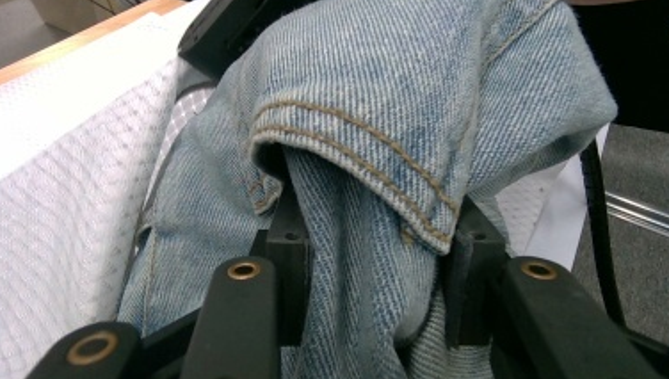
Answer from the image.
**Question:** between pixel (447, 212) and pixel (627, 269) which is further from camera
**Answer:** Pixel (627, 269)

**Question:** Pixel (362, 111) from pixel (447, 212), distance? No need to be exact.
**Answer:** 0.03m

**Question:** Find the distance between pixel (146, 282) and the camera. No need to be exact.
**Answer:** 0.12m

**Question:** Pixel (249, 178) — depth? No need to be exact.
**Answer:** 0.10m

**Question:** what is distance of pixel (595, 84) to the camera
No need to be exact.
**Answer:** 0.09m

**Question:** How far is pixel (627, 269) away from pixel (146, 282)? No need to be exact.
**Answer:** 1.25m

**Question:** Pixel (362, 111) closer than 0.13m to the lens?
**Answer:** Yes

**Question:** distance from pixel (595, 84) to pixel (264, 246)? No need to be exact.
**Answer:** 0.08m

